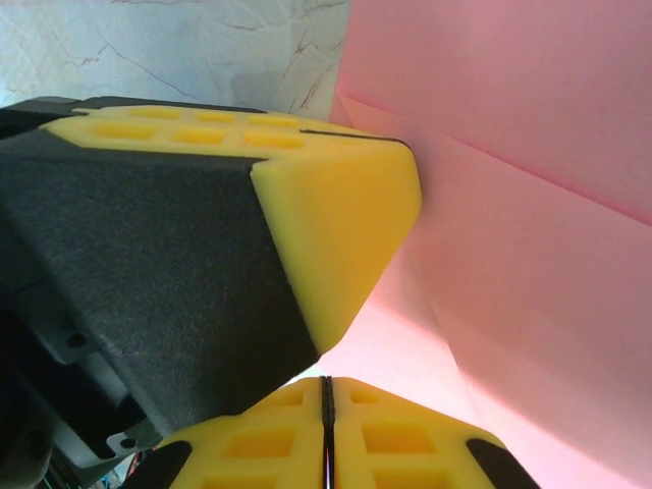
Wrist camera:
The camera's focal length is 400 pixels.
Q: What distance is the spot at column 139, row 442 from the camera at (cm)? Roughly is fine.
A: 8
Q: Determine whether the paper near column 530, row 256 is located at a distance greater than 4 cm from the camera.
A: Yep.
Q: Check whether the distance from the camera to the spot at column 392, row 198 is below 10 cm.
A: Yep.
